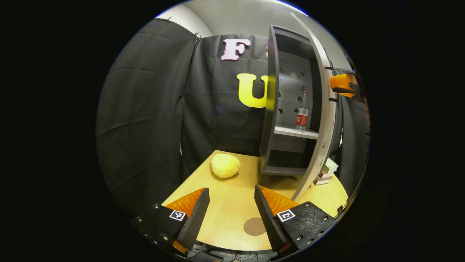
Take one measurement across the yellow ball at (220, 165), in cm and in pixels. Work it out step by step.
Physical size: about 16.5 cm
Edge pixels: (210, 165), (239, 165)
Size in pixels = 239 - 210 = 29 px
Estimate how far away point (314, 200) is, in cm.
38.2
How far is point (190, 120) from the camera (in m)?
1.079
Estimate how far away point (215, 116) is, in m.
1.002
